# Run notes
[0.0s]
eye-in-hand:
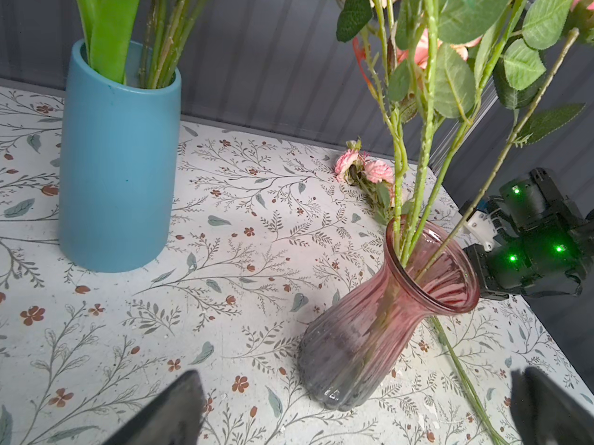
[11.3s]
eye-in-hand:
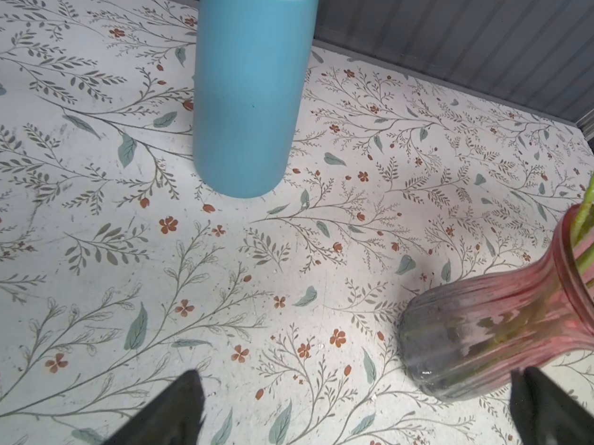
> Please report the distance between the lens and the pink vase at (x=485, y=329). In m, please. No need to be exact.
0.22 meters
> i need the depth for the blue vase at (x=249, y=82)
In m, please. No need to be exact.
0.24 meters
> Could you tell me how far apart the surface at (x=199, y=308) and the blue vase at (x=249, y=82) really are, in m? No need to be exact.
0.19 meters
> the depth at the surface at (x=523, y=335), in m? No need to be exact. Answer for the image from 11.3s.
0.20 meters
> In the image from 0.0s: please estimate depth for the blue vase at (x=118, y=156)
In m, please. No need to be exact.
0.29 meters
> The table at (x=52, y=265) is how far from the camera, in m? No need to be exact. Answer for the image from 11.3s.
0.31 meters
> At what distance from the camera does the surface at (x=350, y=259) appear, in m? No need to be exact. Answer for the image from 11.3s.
0.37 meters
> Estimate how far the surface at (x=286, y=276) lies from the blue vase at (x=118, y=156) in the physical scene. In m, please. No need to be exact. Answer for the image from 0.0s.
0.26 meters
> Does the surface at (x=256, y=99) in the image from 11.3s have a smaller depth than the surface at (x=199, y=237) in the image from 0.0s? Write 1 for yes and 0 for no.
1
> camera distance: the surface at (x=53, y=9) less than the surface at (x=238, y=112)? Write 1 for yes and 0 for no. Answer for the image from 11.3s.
0
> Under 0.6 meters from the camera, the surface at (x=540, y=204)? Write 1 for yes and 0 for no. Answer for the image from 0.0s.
1
